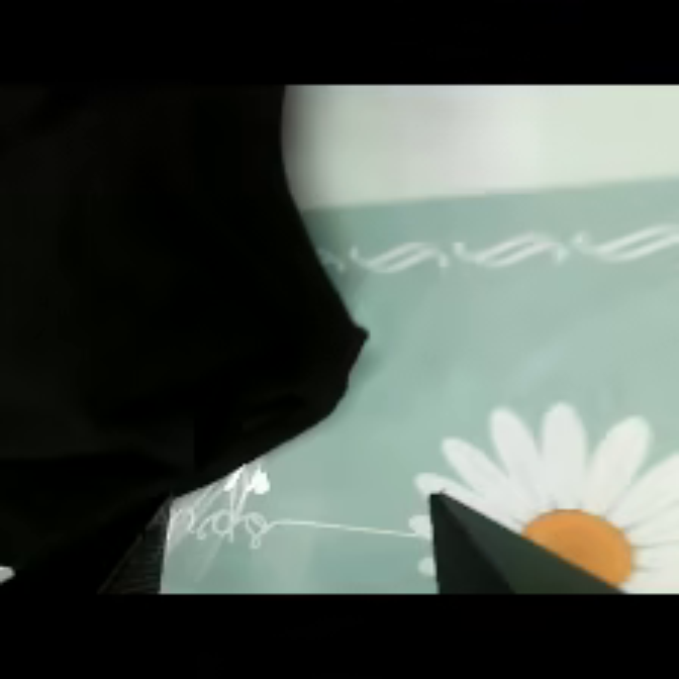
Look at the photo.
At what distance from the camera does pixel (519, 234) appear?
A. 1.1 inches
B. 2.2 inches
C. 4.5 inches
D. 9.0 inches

D

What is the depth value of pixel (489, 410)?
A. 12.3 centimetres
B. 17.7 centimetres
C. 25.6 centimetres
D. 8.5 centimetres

C

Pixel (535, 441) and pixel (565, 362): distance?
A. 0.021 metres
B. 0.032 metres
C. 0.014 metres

B

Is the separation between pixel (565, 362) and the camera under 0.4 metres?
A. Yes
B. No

A

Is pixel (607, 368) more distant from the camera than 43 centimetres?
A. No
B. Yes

A

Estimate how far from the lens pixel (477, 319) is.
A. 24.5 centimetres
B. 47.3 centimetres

A

